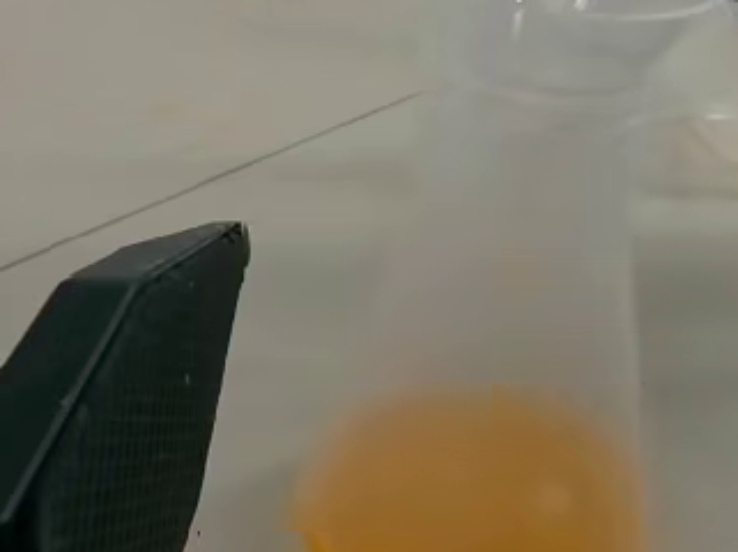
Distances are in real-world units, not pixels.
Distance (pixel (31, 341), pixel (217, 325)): 2.6 centimetres
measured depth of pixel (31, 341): 7.3 centimetres
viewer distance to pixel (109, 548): 7.1 centimetres
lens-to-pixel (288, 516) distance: 22.4 centimetres
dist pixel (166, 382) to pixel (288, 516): 15.1 centimetres
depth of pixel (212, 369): 9.4 centimetres
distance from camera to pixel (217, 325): 9.6 centimetres
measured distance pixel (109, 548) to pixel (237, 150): 35.3 centimetres
